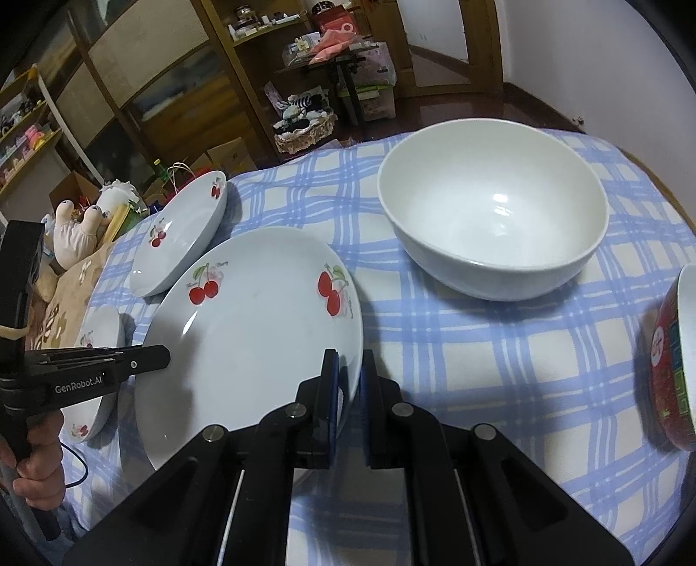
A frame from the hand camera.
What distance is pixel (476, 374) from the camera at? 0.118 m, roughly.
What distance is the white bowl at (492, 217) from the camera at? 0.171 m, roughly.
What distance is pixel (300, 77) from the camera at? 1.035 m, roughly.
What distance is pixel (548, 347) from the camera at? 0.114 m, roughly.
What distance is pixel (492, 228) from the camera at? 0.167 m, roughly.
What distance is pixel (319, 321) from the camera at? 0.160 m, roughly.
